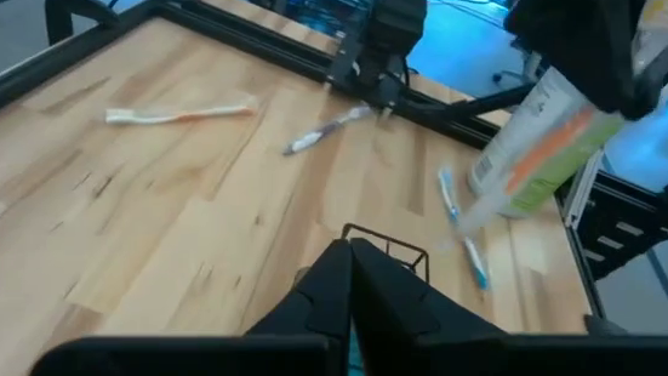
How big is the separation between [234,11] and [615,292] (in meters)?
2.237

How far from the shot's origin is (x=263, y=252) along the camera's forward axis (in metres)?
0.393

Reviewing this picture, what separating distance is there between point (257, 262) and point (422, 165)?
314mm

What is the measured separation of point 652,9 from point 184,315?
0.351 metres

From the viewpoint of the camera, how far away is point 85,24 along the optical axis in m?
0.543

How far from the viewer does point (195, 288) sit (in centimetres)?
34.3

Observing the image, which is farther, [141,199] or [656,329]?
[656,329]

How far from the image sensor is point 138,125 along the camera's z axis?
17.77 inches

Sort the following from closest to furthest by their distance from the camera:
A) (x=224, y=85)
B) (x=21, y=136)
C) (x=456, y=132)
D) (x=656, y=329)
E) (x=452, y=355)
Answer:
(x=452, y=355), (x=21, y=136), (x=224, y=85), (x=456, y=132), (x=656, y=329)

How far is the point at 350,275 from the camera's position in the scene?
0.272ft

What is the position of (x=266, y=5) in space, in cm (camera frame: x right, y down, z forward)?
(-41.1, -110.3, 233.9)

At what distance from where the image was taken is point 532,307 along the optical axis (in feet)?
1.540

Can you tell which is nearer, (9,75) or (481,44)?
(9,75)

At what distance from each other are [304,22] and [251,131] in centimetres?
213.4

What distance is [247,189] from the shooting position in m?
0.443

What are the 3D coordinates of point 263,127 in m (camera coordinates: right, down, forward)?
(-0.096, -0.081, 0.528)

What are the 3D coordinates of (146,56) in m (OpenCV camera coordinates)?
(-0.270, -0.189, 0.548)

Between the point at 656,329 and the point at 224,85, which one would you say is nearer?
the point at 224,85

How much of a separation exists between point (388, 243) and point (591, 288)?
29.2 cm

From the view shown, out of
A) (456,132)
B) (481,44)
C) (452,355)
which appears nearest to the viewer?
(452,355)

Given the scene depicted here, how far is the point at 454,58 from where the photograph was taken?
3202 millimetres

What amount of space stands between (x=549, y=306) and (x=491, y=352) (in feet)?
1.701

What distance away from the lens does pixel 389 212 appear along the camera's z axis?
496mm
